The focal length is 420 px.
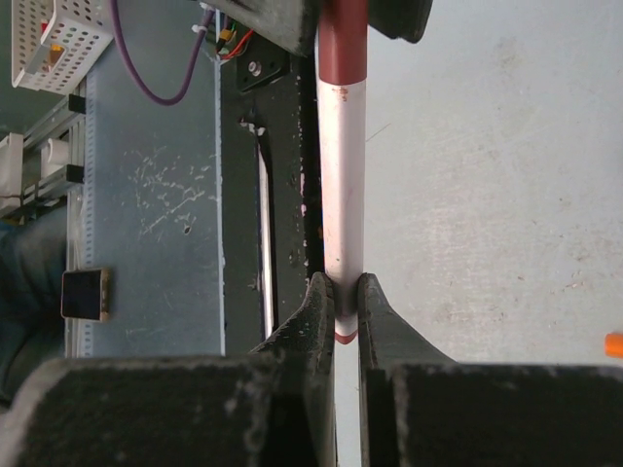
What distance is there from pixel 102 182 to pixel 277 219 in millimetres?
412

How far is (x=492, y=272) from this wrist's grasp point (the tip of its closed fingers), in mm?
153

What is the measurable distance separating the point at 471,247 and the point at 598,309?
0.269 ft

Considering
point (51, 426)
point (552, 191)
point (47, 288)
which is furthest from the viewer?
point (47, 288)

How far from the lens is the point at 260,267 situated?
1.351ft

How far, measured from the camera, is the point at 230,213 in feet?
1.472

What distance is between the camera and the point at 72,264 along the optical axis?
0.745 meters

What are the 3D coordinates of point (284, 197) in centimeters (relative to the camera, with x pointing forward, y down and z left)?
(39.7, -3.3, 2.4)

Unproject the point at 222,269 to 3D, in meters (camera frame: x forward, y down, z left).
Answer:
(0.454, 0.038, 0.093)

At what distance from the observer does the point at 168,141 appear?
550 mm

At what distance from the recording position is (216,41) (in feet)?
1.599

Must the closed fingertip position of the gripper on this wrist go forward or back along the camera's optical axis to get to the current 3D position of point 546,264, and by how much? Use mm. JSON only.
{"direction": "forward", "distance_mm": 89}

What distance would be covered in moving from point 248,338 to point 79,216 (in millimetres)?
480

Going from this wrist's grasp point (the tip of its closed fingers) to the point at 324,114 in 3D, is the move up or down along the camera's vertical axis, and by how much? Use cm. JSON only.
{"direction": "up", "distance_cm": 5.0}

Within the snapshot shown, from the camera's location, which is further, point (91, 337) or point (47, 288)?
point (47, 288)

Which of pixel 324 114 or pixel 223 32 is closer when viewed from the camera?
pixel 324 114

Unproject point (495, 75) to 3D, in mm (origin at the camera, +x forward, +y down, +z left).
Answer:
(266, -105, -122)

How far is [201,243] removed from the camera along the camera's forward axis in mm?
484

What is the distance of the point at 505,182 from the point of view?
25.8 centimetres

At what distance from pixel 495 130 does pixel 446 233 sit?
0.076 meters

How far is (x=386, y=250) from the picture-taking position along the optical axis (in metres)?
0.318

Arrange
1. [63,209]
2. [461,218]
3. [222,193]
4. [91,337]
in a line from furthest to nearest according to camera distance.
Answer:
1. [63,209]
2. [91,337]
3. [222,193]
4. [461,218]

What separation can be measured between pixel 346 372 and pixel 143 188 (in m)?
0.397

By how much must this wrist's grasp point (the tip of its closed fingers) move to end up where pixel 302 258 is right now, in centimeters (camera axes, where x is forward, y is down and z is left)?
(22.8, 0.4, 2.1)

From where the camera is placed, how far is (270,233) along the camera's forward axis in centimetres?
40.9

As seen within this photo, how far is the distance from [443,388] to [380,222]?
29.6cm

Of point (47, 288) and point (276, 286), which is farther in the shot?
point (47, 288)
